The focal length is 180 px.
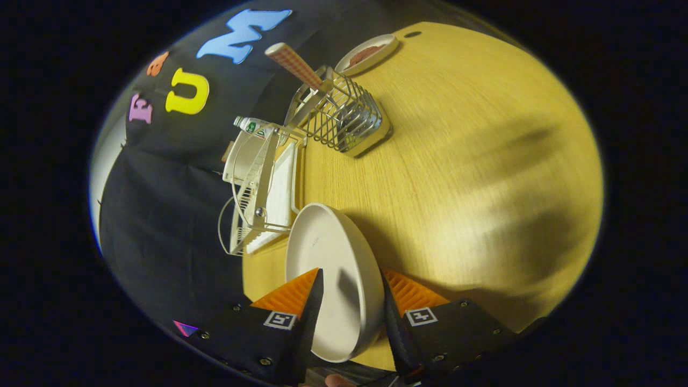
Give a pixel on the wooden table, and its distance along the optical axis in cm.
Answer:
(457, 188), 11.4 cm

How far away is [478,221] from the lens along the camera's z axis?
0.310ft

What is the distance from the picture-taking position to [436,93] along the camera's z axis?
0.490ft

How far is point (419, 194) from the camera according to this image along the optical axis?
13.8cm

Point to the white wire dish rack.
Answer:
(263, 188)

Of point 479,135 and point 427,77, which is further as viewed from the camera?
point 427,77

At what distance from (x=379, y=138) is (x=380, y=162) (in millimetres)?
30

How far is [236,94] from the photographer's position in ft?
1.654

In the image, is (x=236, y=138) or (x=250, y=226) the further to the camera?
(x=236, y=138)

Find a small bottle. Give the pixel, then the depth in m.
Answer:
(252, 127), 0.440 m

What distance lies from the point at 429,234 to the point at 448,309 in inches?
2.73

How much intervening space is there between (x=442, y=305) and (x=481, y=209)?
7.5 centimetres

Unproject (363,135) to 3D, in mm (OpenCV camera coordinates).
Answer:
(16, -82, 181)

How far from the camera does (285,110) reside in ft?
2.130

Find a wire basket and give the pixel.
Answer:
(344, 118)

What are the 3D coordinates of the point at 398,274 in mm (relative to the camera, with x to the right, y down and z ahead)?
(37, 64, 118)

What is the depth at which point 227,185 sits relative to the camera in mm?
948

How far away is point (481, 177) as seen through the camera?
0.329 ft

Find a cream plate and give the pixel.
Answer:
[332,269]

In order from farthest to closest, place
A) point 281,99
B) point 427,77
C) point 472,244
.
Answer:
point 281,99 → point 427,77 → point 472,244

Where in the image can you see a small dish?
(368, 54)

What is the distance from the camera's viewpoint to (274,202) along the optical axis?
0.385 m

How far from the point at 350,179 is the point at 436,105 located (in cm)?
14.7
